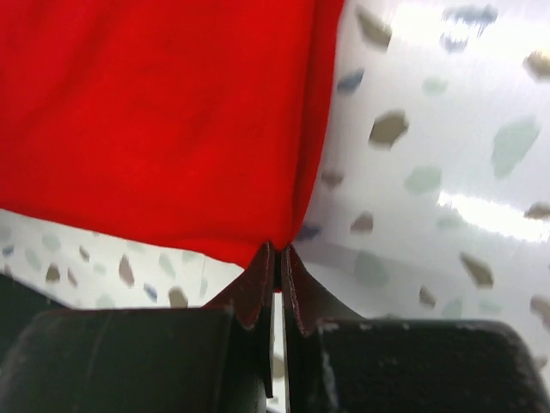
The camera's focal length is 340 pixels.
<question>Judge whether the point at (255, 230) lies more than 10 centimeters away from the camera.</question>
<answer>yes</answer>
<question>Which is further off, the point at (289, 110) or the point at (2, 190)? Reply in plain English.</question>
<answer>The point at (2, 190) is further.</answer>
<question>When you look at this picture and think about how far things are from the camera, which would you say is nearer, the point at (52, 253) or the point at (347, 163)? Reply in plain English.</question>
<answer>The point at (347, 163) is the nearer one.</answer>
